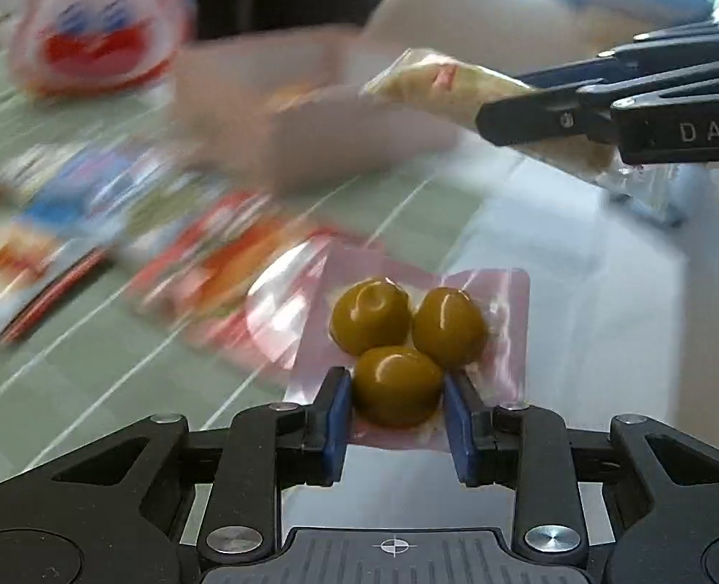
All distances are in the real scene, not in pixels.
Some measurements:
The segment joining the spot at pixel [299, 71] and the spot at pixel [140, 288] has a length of 35 cm.
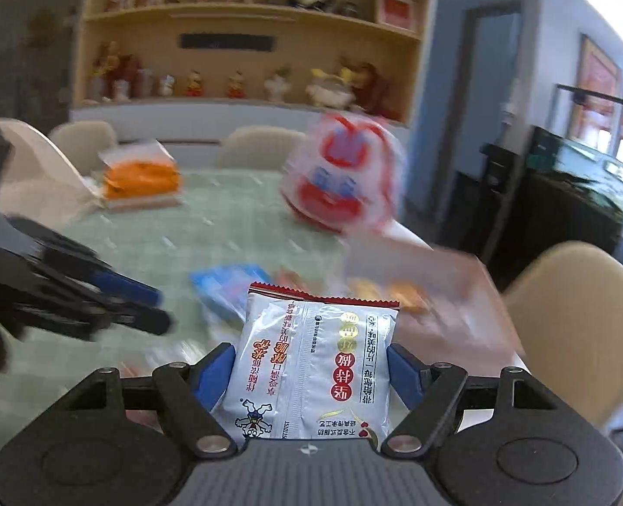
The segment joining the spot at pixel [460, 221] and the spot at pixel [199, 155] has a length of 186 cm.
